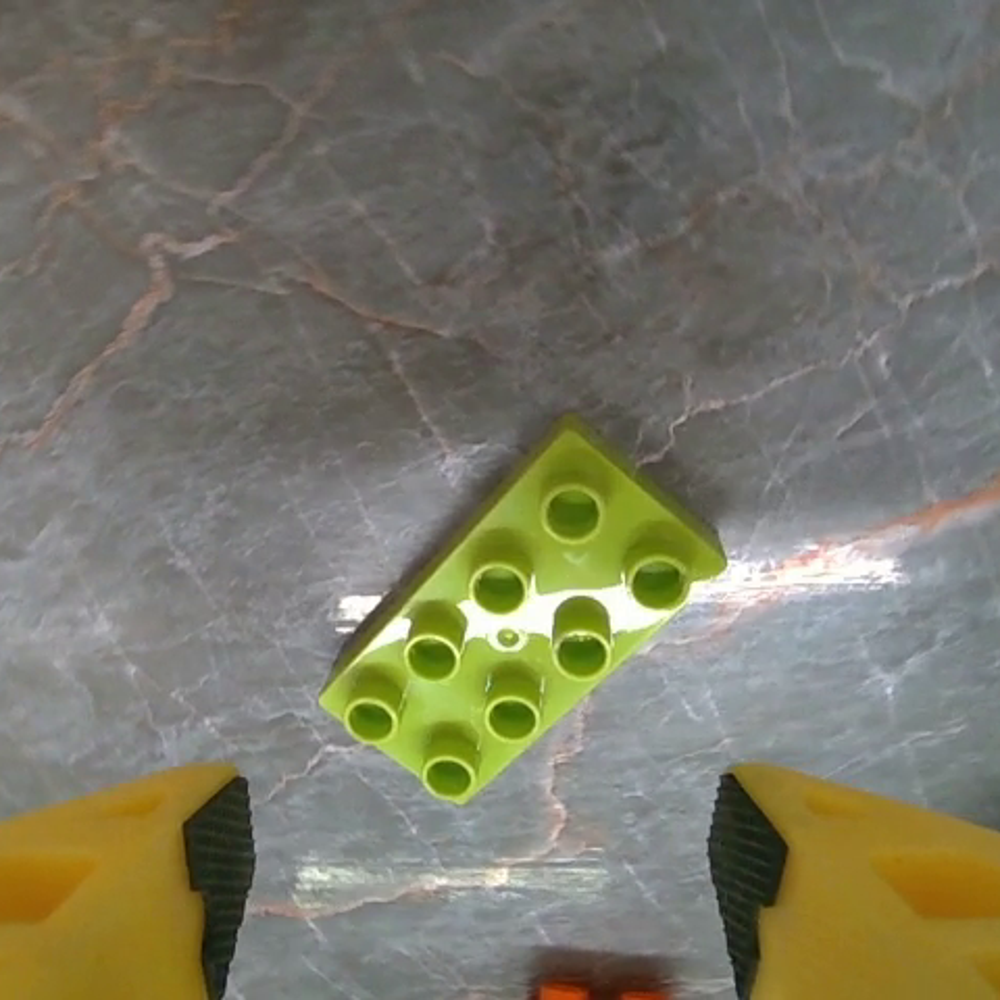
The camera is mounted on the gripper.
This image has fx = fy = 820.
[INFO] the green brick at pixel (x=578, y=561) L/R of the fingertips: right
